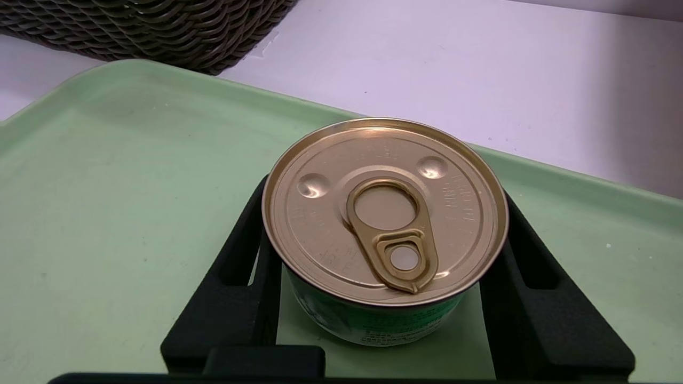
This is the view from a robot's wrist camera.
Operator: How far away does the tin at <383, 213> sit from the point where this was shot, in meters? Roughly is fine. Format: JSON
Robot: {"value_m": 0.10}
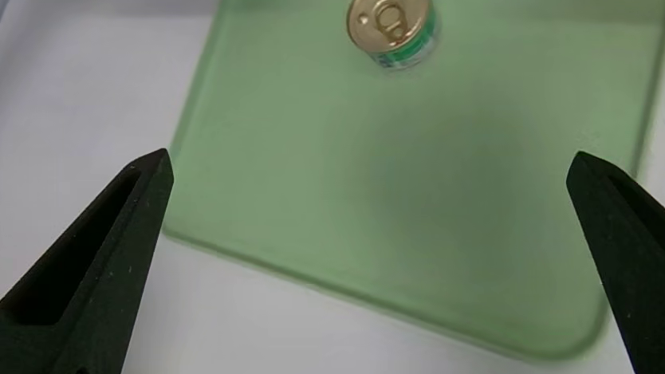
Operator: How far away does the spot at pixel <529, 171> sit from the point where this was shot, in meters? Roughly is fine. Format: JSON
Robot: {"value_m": 0.35}
